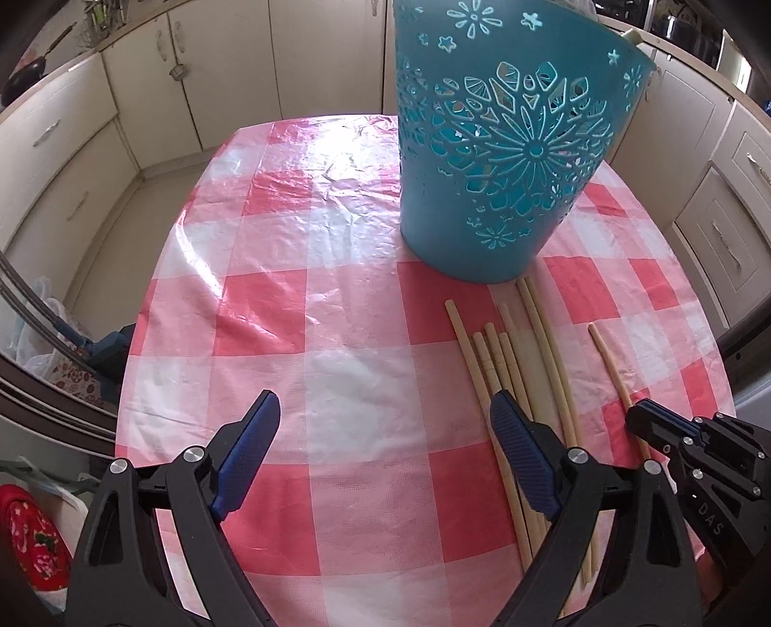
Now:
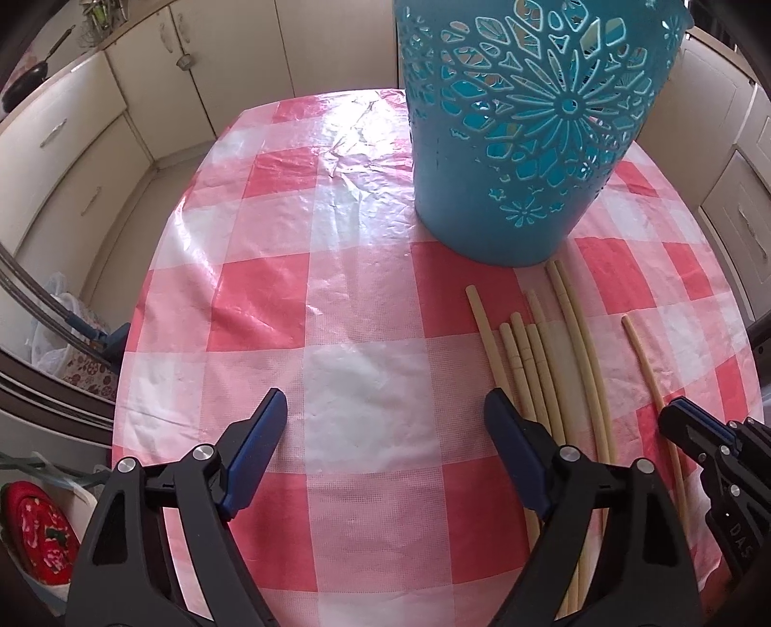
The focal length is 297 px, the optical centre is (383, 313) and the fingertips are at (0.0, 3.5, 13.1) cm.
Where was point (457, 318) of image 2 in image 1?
[438, 327]
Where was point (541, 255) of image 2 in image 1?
[512, 273]
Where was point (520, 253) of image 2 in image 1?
[492, 272]
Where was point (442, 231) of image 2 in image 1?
[424, 253]
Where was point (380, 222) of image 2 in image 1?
[370, 243]
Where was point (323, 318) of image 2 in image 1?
[321, 327]
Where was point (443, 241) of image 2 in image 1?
[425, 261]
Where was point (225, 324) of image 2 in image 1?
[230, 331]
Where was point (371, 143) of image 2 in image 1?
[361, 168]
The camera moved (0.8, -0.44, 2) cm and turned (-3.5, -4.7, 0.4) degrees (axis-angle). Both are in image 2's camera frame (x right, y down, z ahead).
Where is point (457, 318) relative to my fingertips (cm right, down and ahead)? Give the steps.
Same point in image 1: (438, 327)
Lens distortion: too large to triangulate
Depth ≈ 13.7 cm
Right of the camera = (x − centre x) × depth ÷ focal length = (457 − 383) × 13.7 ÷ 297 = 3.4 cm
Down from the camera = (y − centre y) × depth ÷ focal length = (318 − 313) × 13.7 ÷ 297 = 0.2 cm
From the fingertips = (right, down, depth) − fingertips = (3.4, 0.2, 13.7) − (0.0, 3.5, 13.1) = (3.4, -3.3, 0.6) cm
Between the fingers? no
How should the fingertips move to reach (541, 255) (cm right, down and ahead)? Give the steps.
Same point in image 1: (512, 273)
Lens distortion: too large to triangulate
Depth ≈ 14.3 cm
Right of the camera ≈ 8.6 cm
Down from the camera ≈ -3.1 cm
From the fingertips = (right, down, depth) − fingertips = (8.6, -3.1, 14.3) − (0.0, 3.5, 13.1) = (8.6, -6.6, 1.2) cm
Between the fingers? no
